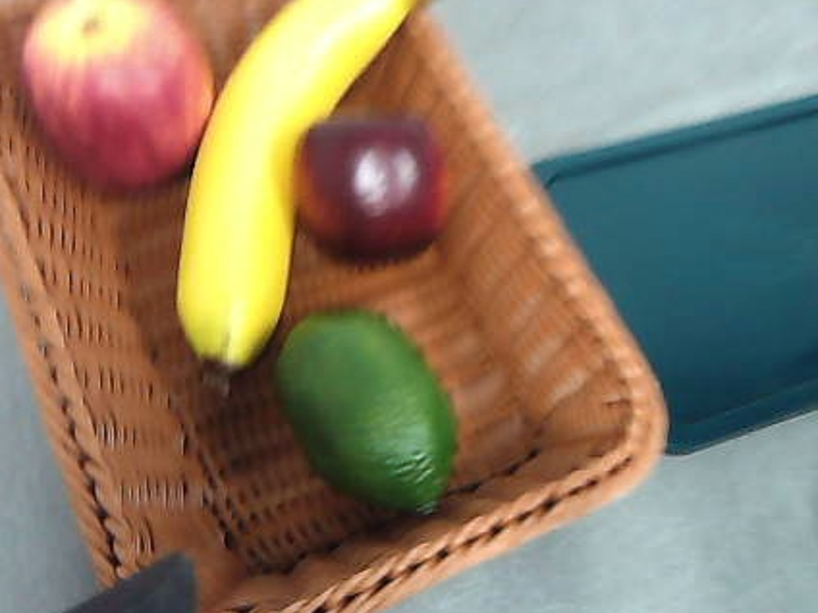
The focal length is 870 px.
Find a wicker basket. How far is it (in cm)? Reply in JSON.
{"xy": [568, 351], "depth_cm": 34.5}
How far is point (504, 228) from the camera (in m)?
0.36
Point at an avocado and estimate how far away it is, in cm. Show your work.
Position in the image: (367, 407)
Edge pixels: (307, 319), (433, 506)
Apparent size = √((433 - 307)² + (506 - 319)²) = 225 px
Actual size ≈ 8.4 cm
Depth = focal length · actual size / apparent size = 870 · 8.4 / 225 = 32.5 cm
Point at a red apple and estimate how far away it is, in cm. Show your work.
Position in the image: (116, 81)
Edge pixels: (37, 117), (204, 51)
Apparent size = √((204 - 37)² + (117 - 51)²) = 180 px
Actual size ≈ 6.9 cm
Depth = focal length · actual size / apparent size = 870 · 6.9 / 180 = 33.4 cm
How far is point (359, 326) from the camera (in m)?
0.32
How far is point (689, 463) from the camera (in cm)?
38.4
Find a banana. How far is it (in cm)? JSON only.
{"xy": [271, 141], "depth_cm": 35.8}
